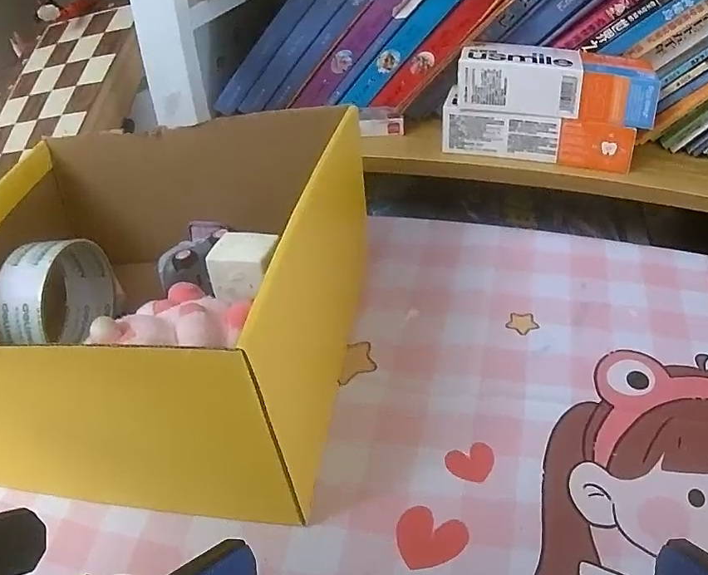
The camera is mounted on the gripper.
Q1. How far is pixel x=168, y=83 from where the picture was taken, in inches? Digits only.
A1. 18.2

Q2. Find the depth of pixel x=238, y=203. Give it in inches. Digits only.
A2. 16.8

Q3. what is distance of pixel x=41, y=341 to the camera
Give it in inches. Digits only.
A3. 13.3

